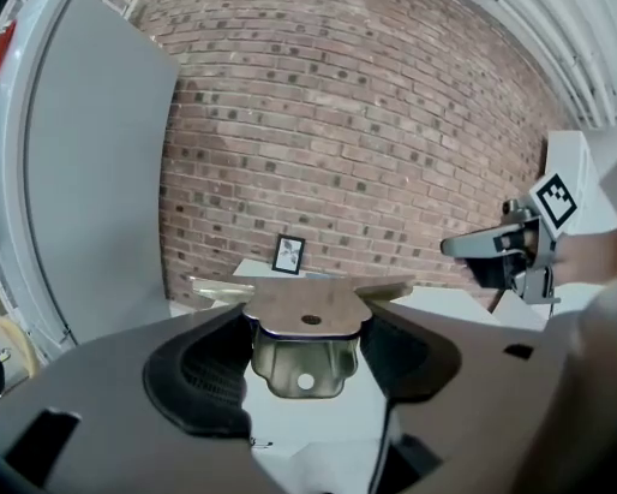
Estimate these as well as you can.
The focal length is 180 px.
Query: Need depth of the tan metal bracket at x=310, y=304 from the camera. Answer in a sentence.
Result: Its depth is about 8.4 cm.
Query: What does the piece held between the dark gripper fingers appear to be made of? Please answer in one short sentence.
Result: The held piece appears to be made of metal.
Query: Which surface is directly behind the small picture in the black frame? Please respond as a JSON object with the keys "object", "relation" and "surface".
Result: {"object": "small picture in a black frame", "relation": "in front of", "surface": "brick wall"}
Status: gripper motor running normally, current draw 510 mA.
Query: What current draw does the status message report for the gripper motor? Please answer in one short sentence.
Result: The reported current draw is 510 mA.
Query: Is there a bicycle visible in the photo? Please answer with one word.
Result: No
